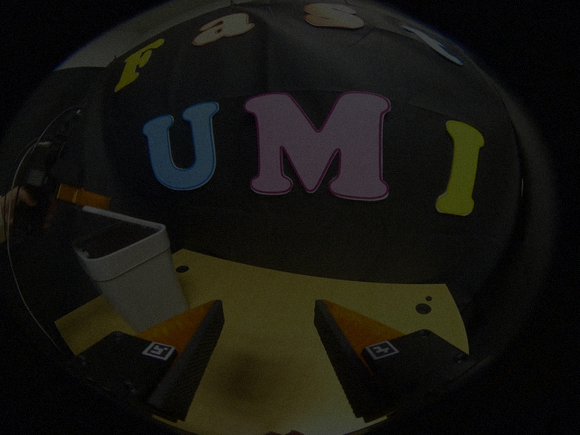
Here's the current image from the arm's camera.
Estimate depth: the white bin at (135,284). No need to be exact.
Somewhere near 266 mm.

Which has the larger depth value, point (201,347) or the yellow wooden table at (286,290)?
The yellow wooden table at (286,290) lies farther out.

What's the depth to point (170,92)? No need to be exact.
431 mm, roughly.

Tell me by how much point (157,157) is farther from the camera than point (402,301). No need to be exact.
Close to 82 mm.

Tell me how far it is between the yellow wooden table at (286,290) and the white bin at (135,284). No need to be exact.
It comes to 415 mm.

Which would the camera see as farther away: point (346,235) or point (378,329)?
It would be point (346,235).

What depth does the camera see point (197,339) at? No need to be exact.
The depth is 77 mm.

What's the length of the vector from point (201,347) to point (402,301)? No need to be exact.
approx 585 mm

